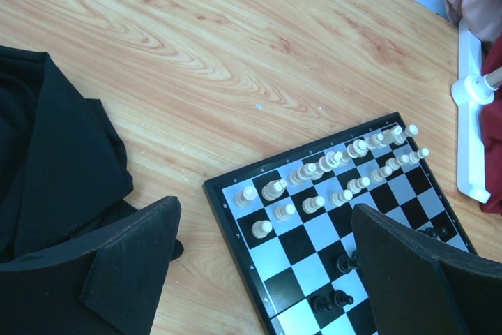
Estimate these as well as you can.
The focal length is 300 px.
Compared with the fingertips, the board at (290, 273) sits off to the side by 24 mm to the right.
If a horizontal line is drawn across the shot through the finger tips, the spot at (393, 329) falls below it.
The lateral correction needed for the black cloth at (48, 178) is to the left.
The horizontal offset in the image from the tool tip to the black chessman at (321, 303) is 53 mm to the right.
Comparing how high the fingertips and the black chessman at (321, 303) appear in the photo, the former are higher.
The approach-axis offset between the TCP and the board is 28 mm.
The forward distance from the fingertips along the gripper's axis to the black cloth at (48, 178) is 53 mm.
